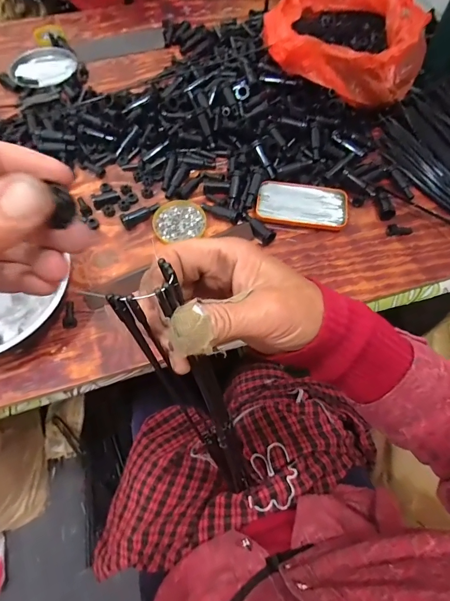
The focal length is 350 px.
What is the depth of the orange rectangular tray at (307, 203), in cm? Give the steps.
Opposite edges: (256, 200), (347, 211)
True span ~ 15.1 cm
Span in the image = sqrt((347 - 256)**2 + (211 - 200)**2) = 92 px
Distance from the camera = focal length * true span / span in the image = 350 * 15.1 / 92 = 57.4 cm
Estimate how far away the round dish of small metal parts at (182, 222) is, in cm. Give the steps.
Opposite edges: (152, 222), (206, 222)
True span ~ 8.9 cm
Span in the image = 206 - 152 = 54 px
Distance from the camera = focal length * true span / span in the image = 350 * 8.9 / 54 = 57.7 cm
